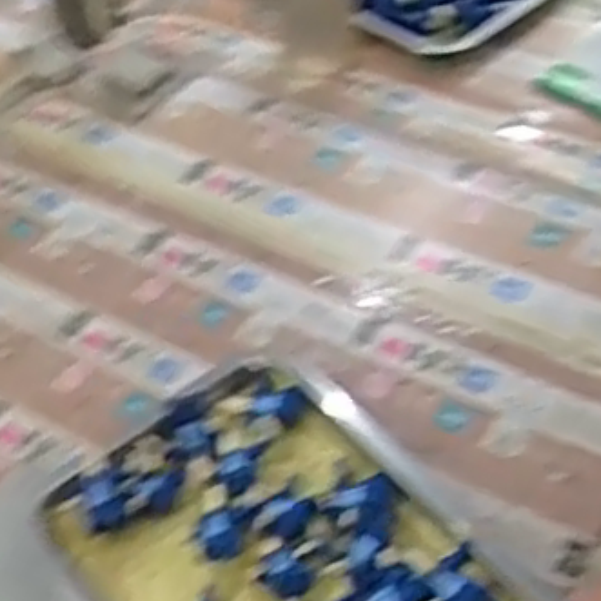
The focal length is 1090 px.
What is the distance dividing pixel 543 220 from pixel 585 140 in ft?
0.43

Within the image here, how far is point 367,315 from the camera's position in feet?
2.52

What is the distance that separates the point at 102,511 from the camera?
65.3cm

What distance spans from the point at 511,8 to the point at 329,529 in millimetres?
560

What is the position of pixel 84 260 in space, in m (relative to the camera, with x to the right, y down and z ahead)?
(-0.165, -0.030, 0.824)

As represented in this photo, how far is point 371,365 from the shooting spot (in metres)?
0.74

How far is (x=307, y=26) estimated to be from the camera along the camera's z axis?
100.8cm

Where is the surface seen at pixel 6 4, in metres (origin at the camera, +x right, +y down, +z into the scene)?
(-0.292, -0.293, 1.077)

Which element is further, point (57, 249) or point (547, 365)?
point (57, 249)

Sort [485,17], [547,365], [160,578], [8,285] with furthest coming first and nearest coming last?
[485,17] > [8,285] > [547,365] > [160,578]

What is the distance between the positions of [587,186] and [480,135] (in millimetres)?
96

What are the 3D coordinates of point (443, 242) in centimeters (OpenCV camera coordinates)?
(10.4, -4.2, 80.3)

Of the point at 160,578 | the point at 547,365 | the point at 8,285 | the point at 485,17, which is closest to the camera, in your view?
the point at 160,578

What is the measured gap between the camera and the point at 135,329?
77.2cm

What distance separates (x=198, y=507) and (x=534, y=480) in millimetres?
205

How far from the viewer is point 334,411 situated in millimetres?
688

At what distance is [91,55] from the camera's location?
0.99 m

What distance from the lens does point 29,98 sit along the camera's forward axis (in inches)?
37.24

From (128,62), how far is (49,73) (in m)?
0.07

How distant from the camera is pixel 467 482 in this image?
2.200 feet

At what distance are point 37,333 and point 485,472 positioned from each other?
327 millimetres

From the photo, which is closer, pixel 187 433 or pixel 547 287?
pixel 187 433
